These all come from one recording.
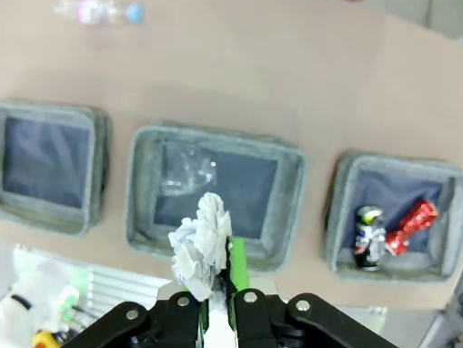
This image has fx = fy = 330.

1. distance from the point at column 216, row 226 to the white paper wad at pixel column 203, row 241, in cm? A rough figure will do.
1
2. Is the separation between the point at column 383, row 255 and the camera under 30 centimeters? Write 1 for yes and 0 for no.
0
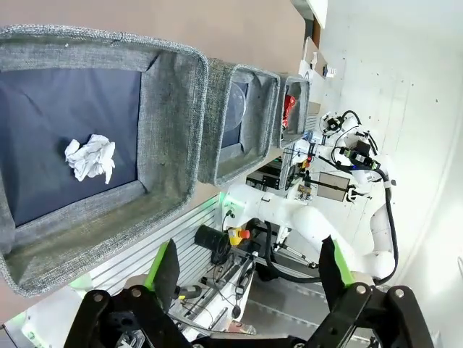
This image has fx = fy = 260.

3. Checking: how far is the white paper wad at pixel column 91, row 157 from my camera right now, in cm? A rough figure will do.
27
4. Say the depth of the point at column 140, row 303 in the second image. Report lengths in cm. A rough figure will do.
9
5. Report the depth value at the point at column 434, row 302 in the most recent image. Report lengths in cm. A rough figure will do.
241
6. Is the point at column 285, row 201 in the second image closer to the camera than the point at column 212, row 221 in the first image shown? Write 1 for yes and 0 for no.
0
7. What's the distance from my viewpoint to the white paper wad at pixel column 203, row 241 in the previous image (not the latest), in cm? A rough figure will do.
13
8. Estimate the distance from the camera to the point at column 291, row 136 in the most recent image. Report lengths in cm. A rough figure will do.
95
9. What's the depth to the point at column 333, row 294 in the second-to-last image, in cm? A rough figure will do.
65
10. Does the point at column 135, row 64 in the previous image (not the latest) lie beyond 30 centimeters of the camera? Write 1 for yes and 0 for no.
1
